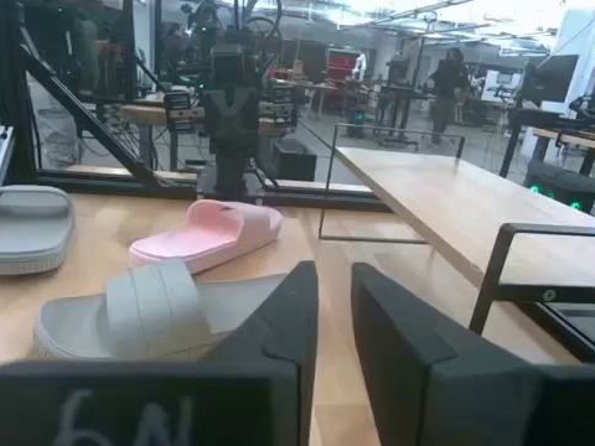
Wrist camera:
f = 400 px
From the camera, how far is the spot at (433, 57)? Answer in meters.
The camera is 4.626 meters from the spot at (433, 57).
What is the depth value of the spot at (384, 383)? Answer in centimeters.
7.9 centimeters.
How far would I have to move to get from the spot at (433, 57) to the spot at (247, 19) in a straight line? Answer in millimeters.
I'd say 4620 millimeters.
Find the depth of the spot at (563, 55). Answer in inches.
150.3 inches.
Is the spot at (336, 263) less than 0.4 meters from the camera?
Nope
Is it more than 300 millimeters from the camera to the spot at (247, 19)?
Yep
